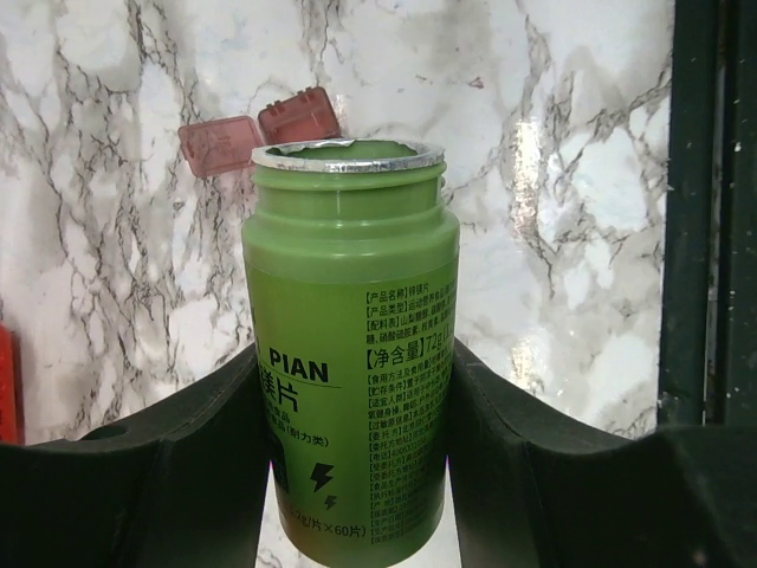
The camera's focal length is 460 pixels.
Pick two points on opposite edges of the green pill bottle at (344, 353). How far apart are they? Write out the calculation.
Actual span ≈ 4.4 cm
Edge pixels: (258, 353), (452, 353)
Apparent span = 452 − 258 = 194 px
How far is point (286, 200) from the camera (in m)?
0.085
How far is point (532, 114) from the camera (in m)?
0.258
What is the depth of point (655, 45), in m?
0.257
